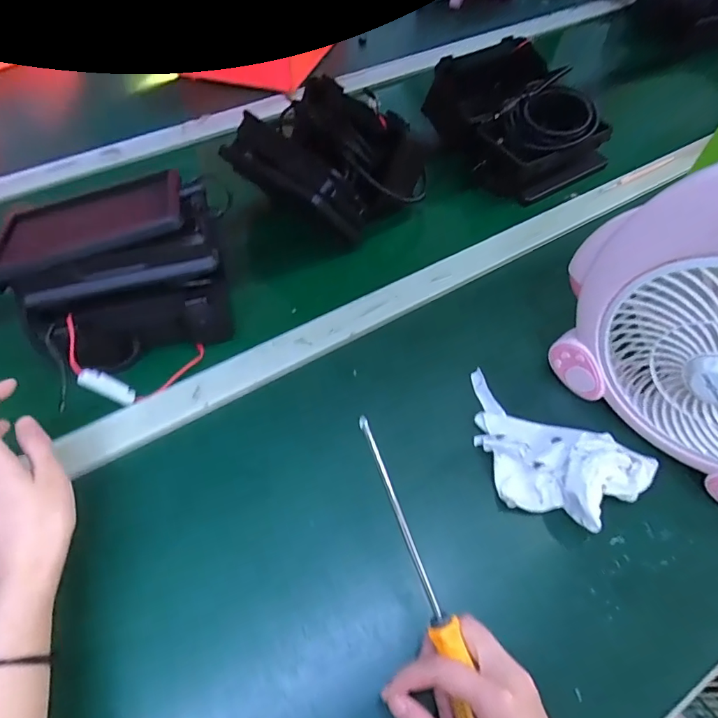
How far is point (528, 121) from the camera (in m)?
0.655
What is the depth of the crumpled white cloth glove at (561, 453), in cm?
44.4
